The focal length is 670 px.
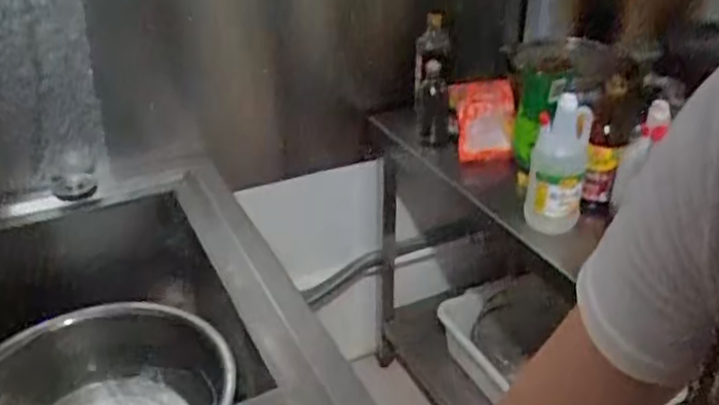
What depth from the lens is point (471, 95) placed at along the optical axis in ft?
4.786

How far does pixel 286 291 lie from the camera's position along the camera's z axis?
1.198 meters

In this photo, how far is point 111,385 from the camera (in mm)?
1284

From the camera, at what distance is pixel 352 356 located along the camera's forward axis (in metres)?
2.064

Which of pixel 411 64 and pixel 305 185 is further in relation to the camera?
pixel 305 185

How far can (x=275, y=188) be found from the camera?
5.483 feet

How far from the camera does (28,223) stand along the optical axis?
140.2 centimetres

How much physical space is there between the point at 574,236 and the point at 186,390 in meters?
0.803

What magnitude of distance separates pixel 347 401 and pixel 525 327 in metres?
0.965

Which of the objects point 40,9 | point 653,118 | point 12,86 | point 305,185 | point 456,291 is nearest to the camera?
point 653,118

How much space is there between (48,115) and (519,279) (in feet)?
4.005

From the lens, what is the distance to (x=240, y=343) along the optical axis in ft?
3.992

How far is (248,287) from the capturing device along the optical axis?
1.154 meters

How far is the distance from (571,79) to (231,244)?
666 mm

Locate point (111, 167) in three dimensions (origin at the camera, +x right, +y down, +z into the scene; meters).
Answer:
(-0.543, -0.078, 1.471)

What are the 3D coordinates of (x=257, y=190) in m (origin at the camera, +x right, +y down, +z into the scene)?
(-0.251, -0.029, 1.648)

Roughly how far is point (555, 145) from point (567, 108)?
0.219 ft

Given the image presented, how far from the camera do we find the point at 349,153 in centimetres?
171.8

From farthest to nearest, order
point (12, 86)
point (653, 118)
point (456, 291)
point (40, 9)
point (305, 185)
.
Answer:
point (456, 291), point (305, 185), point (12, 86), point (40, 9), point (653, 118)

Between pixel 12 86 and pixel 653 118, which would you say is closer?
pixel 653 118

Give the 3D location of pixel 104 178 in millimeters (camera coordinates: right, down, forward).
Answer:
(-584, -55, 1537)

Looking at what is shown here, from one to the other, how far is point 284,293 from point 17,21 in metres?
0.782
